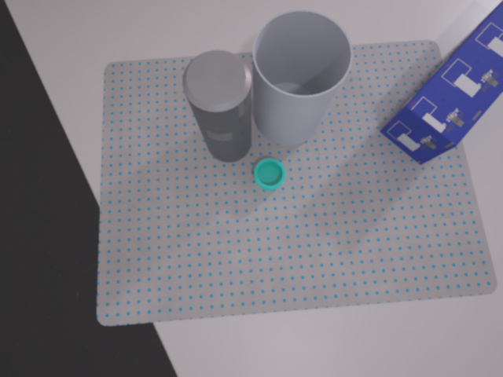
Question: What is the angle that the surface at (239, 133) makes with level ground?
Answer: around 90 degrees

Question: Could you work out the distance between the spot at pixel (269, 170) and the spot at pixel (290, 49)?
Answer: around 13 cm

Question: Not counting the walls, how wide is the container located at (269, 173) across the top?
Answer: around 3 cm

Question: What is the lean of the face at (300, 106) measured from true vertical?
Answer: around 0 degrees

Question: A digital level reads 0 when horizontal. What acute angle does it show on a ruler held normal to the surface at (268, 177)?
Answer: around 90 degrees

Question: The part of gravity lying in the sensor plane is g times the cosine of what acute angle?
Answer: around 78 degrees

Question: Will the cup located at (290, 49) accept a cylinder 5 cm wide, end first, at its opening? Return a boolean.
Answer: true

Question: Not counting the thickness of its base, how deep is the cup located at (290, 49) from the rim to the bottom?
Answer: around 11 cm

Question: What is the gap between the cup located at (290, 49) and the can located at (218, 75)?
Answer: around 1 cm

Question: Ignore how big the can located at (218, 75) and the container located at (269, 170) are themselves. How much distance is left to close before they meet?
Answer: around 2 cm

